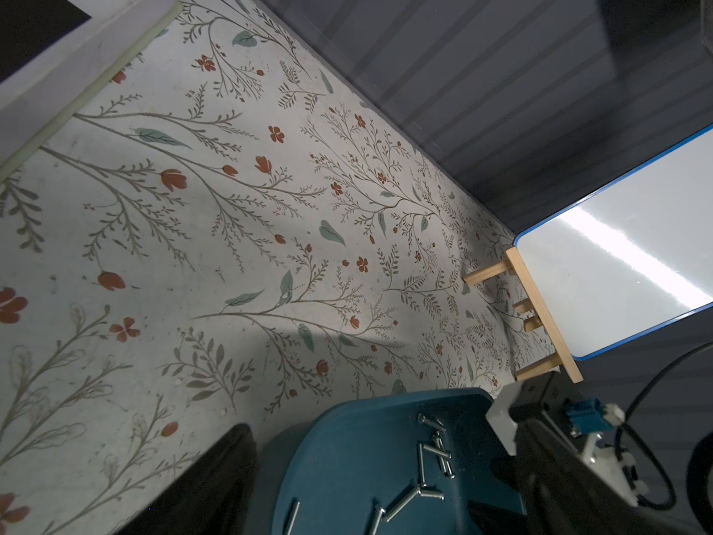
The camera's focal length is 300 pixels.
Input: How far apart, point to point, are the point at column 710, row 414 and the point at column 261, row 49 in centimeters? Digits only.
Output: 86.9
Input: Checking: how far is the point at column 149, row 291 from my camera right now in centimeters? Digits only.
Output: 18.2
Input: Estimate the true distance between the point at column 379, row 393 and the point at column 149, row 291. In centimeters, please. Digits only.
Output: 18.8
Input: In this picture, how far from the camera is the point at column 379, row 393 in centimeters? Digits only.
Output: 26.8
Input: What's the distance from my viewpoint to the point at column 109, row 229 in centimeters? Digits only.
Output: 17.9
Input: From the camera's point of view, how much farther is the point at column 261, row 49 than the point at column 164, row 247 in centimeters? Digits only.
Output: 11.1
